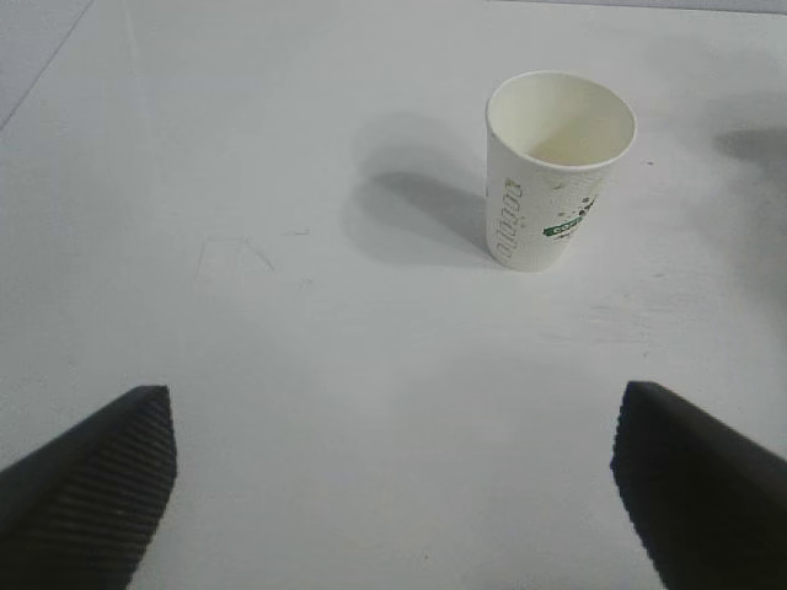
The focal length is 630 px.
Prompt: Does the cup located at (558, 128) surpass 0.04 m in width? Return a boolean.
Response: True

Prompt: What's the end-to-end length of the cup located at (558, 128)?
Response: ~0.121 m.

Prompt: Depth to the cup located at (558, 128), please.
Response: ~0.415 m.

